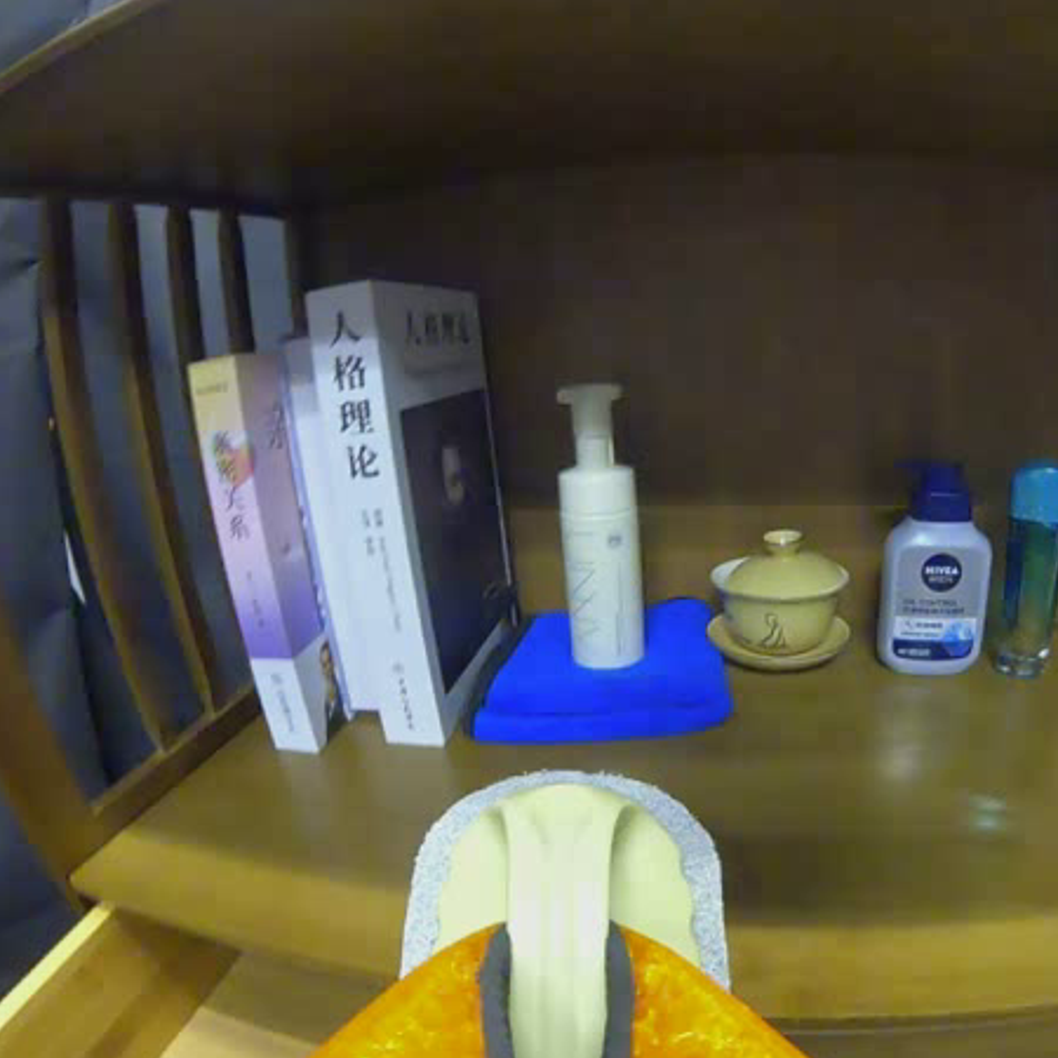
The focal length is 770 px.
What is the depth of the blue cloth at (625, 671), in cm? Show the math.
Actual size ≈ 12.9 cm
Edge pixels: (489, 687), (723, 661)
Size in pixels = √((723 - 489)² + (687 - 661)²) = 235 px
Depth = focal length · actual size / size in pixels = 770 · 12.9 / 235 = 42.3 cm
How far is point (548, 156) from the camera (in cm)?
39.2
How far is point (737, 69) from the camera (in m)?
0.247
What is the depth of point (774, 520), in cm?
49.8
